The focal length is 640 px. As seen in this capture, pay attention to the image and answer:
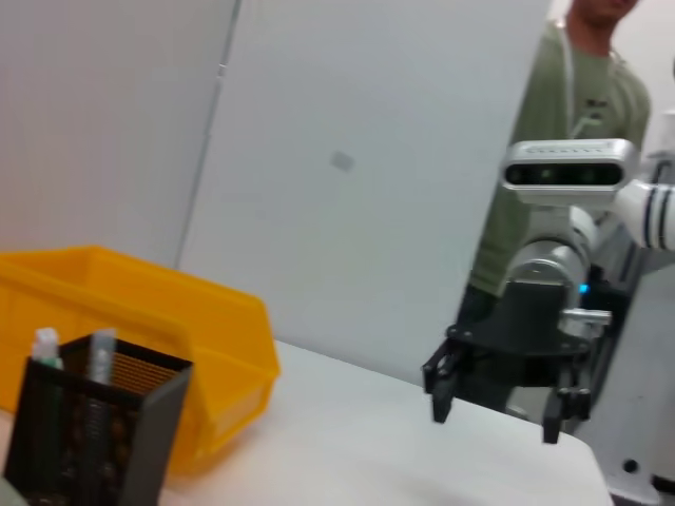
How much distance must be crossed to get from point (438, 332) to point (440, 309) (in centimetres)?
3.2

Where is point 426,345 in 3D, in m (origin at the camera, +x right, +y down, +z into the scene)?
(0.130, 0.122, 0.870)

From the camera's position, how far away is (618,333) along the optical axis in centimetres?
192.3

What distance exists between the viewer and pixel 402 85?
841 millimetres

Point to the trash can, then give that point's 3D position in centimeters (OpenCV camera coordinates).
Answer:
[149, 317], at (-12.8, 4.4, 45.4)

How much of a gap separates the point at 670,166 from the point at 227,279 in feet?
5.01

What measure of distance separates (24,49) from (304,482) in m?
0.43

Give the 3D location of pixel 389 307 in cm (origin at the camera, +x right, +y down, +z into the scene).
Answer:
(8.1, 7.1, 87.4)

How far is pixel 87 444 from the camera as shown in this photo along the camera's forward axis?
1.159 ft

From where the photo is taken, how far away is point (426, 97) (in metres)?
0.84

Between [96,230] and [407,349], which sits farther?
[407,349]

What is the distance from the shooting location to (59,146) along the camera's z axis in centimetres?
62.7

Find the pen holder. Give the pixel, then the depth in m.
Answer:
(90, 432), 0.352 m

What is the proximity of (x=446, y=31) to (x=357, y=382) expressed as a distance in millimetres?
460

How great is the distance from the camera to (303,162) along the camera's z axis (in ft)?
2.88

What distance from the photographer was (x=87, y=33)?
618mm

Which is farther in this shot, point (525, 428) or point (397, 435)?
point (525, 428)

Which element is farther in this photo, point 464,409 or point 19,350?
point 464,409

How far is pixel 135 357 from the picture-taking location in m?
0.42
